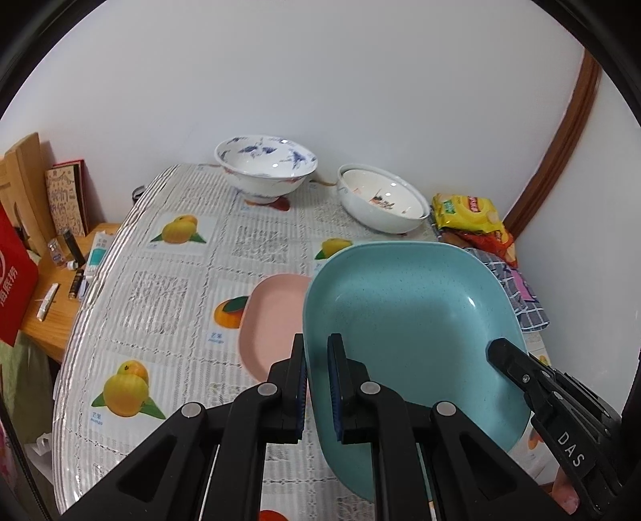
What is the depth value of the blue plate @ x=409, y=321? Report lengths in inches. Just the number. Answer: 6.0
which one closer to camera, the counter @ x=168, y=289 or the point at x=144, y=365? Answer: point at x=144, y=365
What's the range from the camera to the pink plate @ x=269, y=321? Report lengths in inches. Just the number. Answer: 10.8
The point at x=266, y=85 vs the point at x=438, y=166, which is nearer the lens? Answer: point at x=266, y=85
How big is the depth gap between the point at x=168, y=192 and the point at x=287, y=295? Report lengths in inches. Just the number. Answer: 3.0
Estimate the true distance between the counter @ x=168, y=289 and the blue plate @ x=409, y=321. Report lengths in inches. Just the number. Answer: 10.6
how far the point at x=144, y=365 from the pink plate @ x=269, y=321
Report lengths in inches. Just the number. Answer: 6.0
What's the length of the vector from the point at x=266, y=85 to the point at x=199, y=156? Report lengths in inches. Just the number. Answer: 8.3
